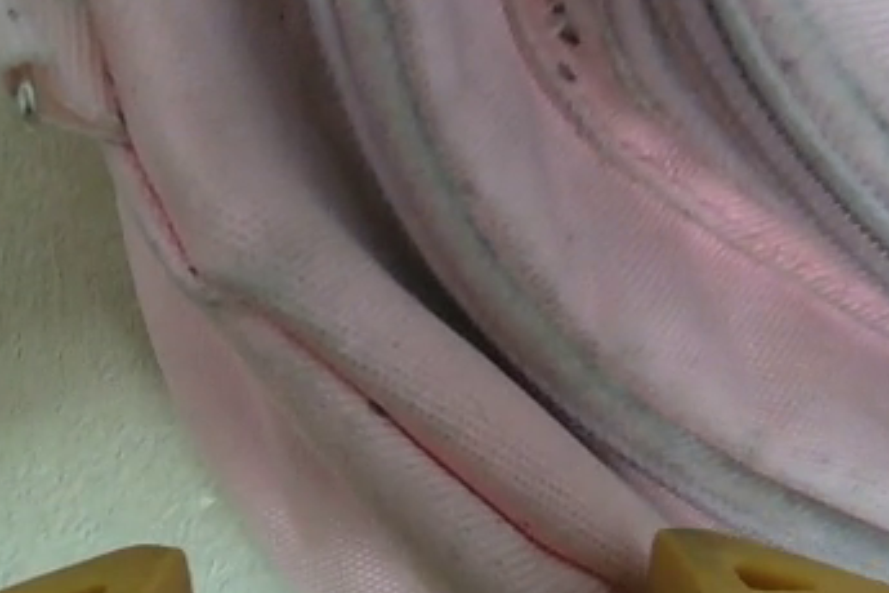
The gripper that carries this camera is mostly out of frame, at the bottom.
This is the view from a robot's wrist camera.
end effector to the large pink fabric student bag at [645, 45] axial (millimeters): 27
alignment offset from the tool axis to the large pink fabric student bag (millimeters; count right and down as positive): 23, -43
